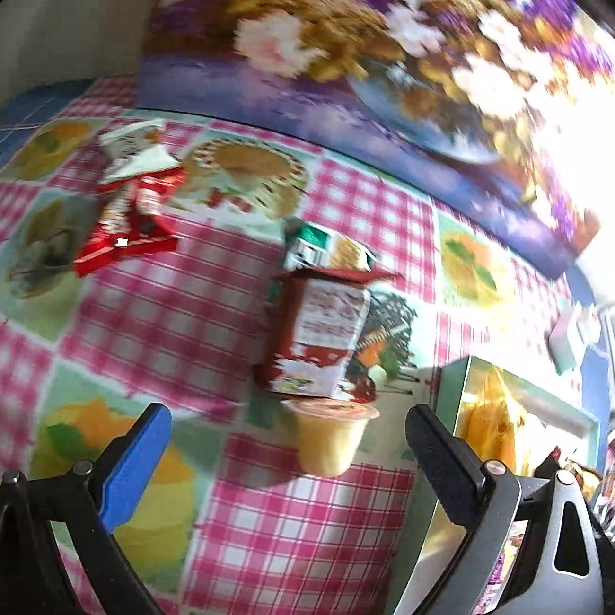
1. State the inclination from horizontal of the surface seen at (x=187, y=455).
Roughly 1 deg
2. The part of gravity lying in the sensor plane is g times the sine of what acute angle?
Roughly 28 deg
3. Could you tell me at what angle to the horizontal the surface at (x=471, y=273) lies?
Roughly 0 deg
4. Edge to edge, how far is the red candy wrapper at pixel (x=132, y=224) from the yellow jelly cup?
Roughly 11 cm
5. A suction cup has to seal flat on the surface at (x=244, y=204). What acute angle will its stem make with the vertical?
Roughly 1 deg
